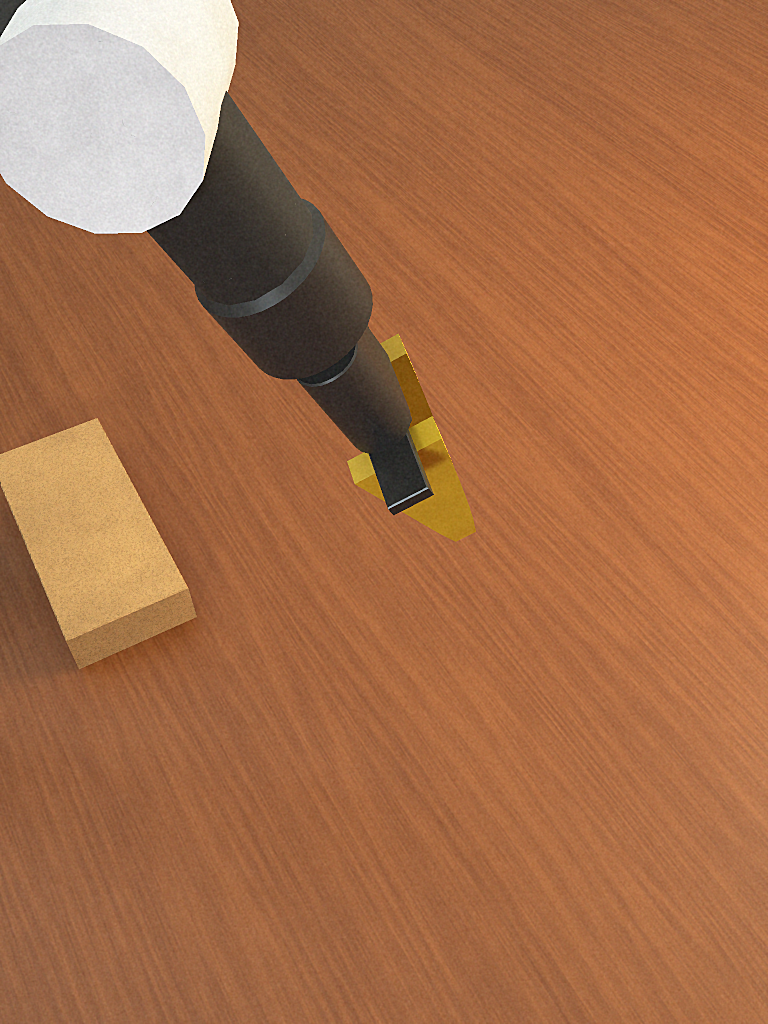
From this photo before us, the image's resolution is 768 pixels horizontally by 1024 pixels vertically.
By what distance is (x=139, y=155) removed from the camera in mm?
257

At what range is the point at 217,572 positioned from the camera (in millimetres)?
783

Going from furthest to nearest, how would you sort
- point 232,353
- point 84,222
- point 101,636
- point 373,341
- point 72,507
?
1. point 232,353
2. point 72,507
3. point 101,636
4. point 373,341
5. point 84,222

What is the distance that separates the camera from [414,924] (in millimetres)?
609

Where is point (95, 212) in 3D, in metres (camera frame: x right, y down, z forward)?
(-0.075, -0.077, 0.270)

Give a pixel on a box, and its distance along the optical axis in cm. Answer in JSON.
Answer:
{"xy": [93, 543], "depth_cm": 75.8}

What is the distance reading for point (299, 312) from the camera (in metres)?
0.32

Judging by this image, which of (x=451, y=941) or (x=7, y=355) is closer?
(x=451, y=941)

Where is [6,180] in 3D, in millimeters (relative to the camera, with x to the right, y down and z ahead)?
(-95, -84, 264)

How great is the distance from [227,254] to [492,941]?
452 mm

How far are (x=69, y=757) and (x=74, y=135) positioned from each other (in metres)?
0.52

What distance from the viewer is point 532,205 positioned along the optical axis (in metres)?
1.08

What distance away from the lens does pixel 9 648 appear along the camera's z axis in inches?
29.30

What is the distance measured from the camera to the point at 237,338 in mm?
338

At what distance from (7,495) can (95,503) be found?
0.229 ft

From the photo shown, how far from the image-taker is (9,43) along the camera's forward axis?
23.7cm

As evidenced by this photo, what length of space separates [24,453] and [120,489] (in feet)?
0.30
